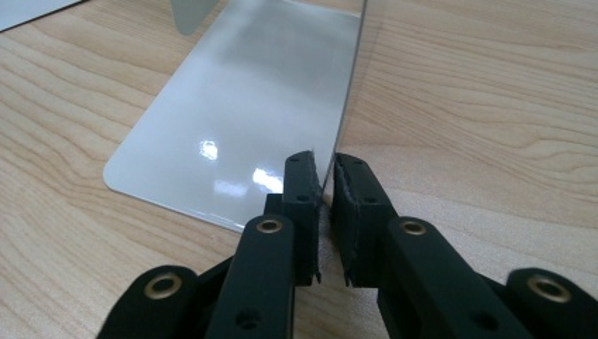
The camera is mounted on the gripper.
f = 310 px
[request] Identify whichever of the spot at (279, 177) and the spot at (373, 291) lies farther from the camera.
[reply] spot at (279, 177)
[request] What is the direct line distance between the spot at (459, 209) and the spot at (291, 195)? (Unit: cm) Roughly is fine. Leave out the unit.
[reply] 7
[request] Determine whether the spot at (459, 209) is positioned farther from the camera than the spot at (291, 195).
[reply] yes
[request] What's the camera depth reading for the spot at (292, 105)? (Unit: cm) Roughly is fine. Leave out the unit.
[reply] 14
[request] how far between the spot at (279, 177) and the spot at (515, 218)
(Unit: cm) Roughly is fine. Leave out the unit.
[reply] 9
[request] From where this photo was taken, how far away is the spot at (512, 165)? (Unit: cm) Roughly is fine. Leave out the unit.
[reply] 12
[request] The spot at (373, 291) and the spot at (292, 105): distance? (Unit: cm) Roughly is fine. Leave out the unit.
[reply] 8
